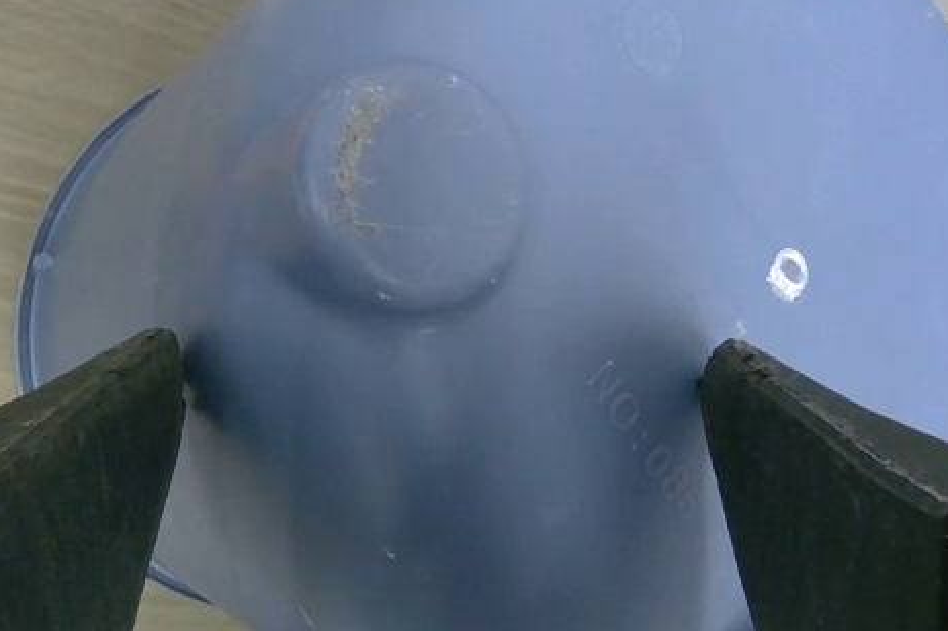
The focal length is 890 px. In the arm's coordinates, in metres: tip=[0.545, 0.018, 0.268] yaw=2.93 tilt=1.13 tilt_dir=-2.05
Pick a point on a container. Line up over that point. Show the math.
Container: pixel (584, 220)
Where the gripper would land: (440, 358)
Error right in the image ≈ 0.012 m
Error up in the image ≈ 0.020 m
Image right, in the arm's axes = (cos(yaw), sin(yaw)) = (cos(2.93), sin(2.93)) = (-0.978, 0.210)
Image up, in the arm's axes = (-sin(yaw), cos(yaw)) = (-0.210, -0.978)
Move = error right × image right + error up × image up = 0.012 × (-0.978, 0.210) + 0.020 × (-0.210, -0.978) = (-0.016, -0.017) m
Target = tip + move = (0.545, 0.018) + (-0.016, -0.017) = (0.529, 0.001) m
Distance to move = √((-0.016)² + (-0.017)²) = 0.023 m
Lined up before moving (within 0.02 m)? 0.023 ≥ 0.02, so no
